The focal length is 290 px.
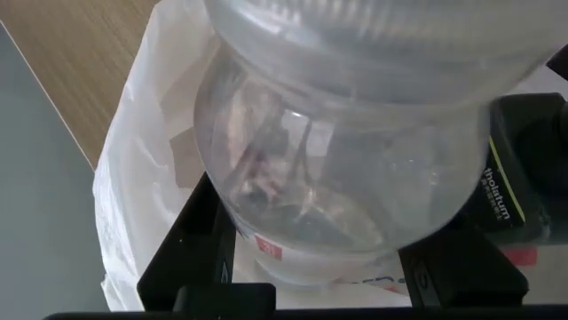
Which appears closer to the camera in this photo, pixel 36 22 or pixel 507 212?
pixel 507 212

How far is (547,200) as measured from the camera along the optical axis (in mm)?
117

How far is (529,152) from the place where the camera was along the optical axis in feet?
0.395

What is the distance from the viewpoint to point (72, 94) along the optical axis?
246 millimetres

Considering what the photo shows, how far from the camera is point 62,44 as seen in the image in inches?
10.60

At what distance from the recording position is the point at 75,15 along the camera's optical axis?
28.6cm

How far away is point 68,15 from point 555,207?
0.403m

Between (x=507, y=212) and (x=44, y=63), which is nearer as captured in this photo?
(x=507, y=212)

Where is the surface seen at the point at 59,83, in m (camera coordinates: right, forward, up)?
(-0.200, 0.250, 0.065)

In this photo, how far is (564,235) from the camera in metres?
0.119

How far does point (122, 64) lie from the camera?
0.853 ft

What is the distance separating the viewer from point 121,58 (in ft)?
0.863

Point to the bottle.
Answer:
[356, 152]

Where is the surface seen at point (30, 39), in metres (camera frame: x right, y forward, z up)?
(-0.244, 0.272, 0.112)

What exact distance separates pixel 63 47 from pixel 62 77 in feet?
0.123

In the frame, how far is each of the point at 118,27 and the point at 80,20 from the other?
42 millimetres

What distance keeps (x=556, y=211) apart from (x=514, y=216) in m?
0.014
